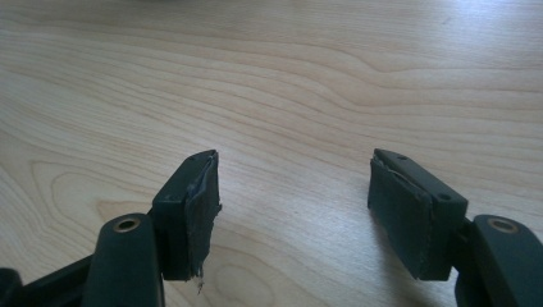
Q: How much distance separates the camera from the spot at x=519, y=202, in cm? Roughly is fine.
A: 10 cm
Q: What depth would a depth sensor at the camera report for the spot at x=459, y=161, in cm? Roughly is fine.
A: 11 cm
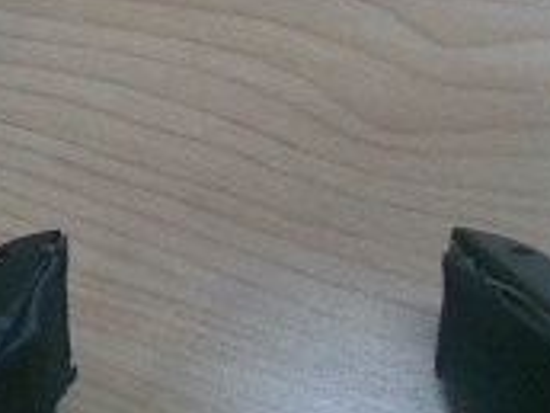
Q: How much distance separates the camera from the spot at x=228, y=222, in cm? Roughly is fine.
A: 13 cm
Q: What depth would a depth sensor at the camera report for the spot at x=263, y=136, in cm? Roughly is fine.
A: 14 cm
